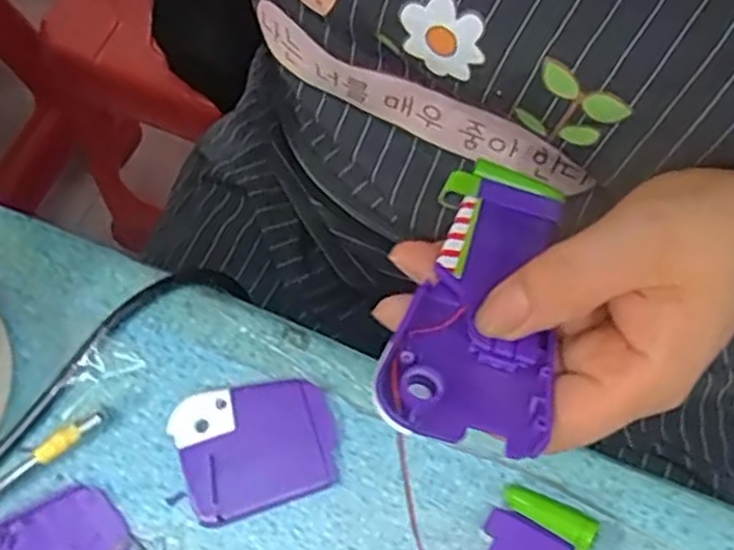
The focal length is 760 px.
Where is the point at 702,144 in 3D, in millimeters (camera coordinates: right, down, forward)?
(123, -48, 271)

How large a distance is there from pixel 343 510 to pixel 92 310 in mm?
137

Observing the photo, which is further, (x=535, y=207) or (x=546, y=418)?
(x=535, y=207)

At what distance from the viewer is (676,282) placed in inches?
8.78

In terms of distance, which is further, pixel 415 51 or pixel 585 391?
pixel 415 51

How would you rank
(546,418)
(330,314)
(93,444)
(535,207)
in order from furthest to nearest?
(330,314) > (93,444) > (535,207) > (546,418)

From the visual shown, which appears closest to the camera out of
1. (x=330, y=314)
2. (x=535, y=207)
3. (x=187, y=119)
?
(x=535, y=207)

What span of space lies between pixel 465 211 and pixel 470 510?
120mm

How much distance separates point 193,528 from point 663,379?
0.188m

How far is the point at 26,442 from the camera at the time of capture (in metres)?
0.309

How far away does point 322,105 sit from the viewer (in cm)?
35.8

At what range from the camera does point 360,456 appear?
0.309 meters

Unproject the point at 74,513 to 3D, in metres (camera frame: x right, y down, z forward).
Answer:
(-0.112, 0.092, 0.298)

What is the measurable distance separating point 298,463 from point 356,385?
4.0 centimetres

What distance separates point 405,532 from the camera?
0.298 metres

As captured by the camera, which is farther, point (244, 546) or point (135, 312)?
point (135, 312)

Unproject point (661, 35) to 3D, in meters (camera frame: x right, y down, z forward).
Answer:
(0.098, -0.080, 0.247)

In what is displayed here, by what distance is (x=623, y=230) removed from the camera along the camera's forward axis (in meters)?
0.224

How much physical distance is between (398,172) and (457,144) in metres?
0.030

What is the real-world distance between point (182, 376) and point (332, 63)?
0.486 feet

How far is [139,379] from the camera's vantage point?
322mm

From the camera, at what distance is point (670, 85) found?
0.254 metres

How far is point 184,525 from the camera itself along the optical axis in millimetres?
301
